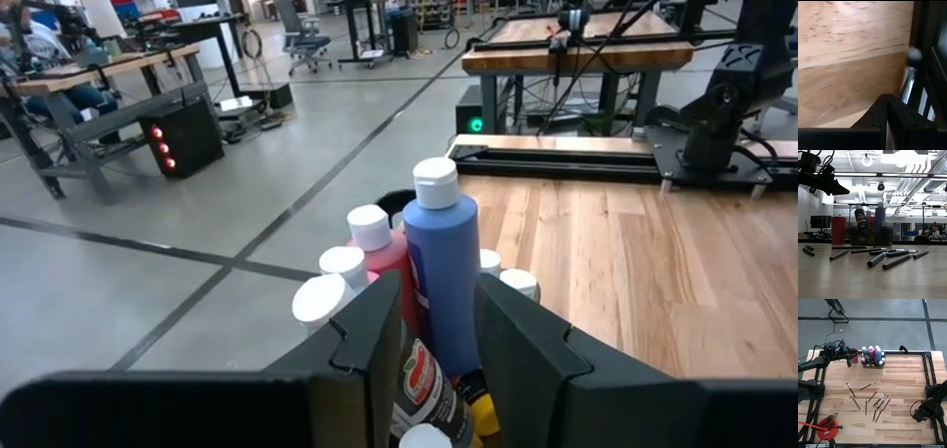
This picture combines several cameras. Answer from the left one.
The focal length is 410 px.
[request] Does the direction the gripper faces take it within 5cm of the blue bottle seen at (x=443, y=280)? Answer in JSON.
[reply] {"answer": false}
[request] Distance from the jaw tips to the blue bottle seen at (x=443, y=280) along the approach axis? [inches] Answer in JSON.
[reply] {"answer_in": 5.7}
